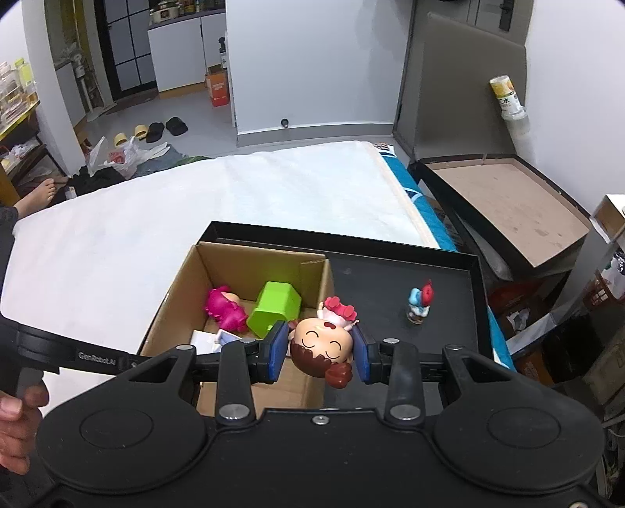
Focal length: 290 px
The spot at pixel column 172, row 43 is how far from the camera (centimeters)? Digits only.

177.6

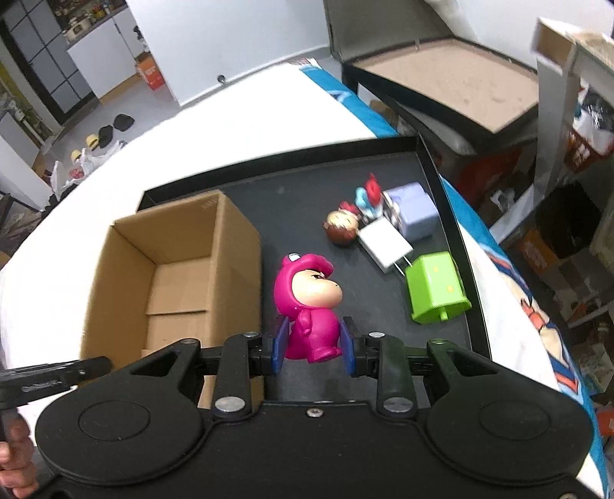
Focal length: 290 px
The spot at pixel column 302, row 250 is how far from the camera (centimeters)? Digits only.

32.2

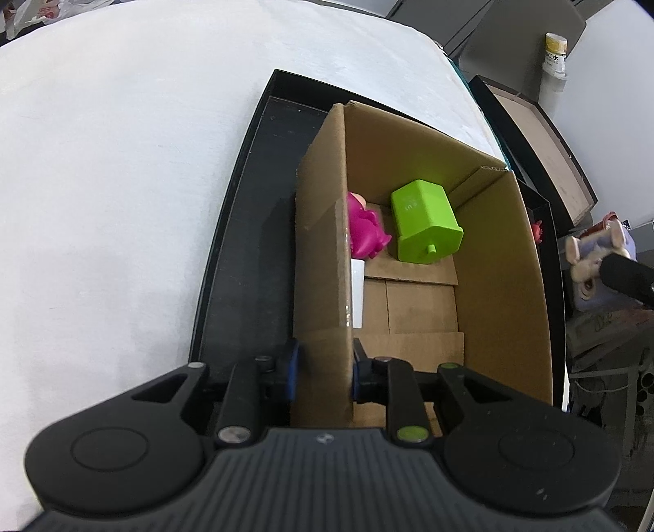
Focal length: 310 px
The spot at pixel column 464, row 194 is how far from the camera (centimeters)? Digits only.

23.3

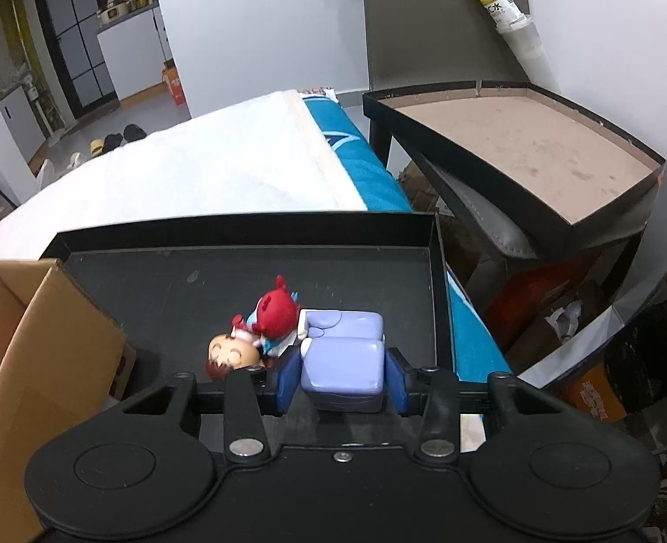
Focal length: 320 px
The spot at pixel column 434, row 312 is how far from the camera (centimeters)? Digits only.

20.7

